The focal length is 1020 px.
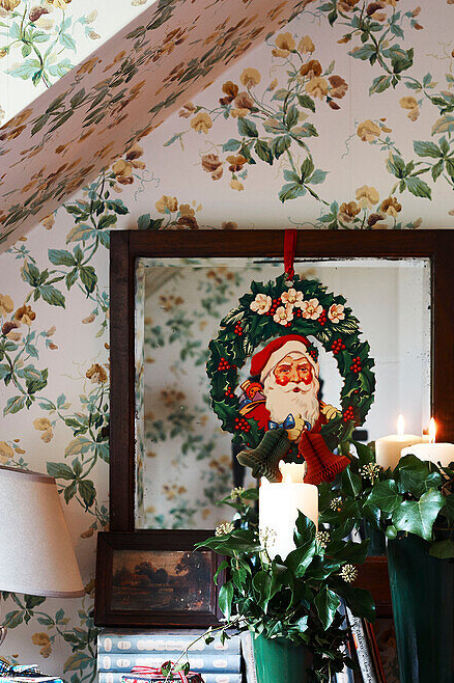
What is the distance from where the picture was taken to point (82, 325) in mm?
2011

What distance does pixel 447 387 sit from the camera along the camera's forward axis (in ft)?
6.46

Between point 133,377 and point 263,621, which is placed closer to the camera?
point 263,621

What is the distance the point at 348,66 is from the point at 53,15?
831 mm

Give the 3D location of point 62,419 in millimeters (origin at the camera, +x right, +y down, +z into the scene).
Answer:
(-322, 154, 1992)

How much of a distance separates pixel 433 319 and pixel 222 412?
0.45 m

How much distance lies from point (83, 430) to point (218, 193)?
538 mm

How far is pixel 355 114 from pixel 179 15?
59 cm

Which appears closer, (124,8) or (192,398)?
(124,8)

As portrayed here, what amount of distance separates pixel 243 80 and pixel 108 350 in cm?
60

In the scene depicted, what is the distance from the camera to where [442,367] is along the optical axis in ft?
6.48

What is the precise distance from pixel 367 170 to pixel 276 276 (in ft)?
0.93

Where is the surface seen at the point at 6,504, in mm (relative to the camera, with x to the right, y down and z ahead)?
(-367, 272, 1679)

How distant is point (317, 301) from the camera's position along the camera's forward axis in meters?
2.00

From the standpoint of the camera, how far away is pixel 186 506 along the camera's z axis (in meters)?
1.94

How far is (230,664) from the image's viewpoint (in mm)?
1745

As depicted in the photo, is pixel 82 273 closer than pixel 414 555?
No

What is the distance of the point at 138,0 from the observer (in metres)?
1.43

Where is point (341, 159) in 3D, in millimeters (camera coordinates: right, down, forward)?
(227, -360, 2059)

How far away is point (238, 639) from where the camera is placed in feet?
5.84

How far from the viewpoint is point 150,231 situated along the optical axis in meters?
2.00
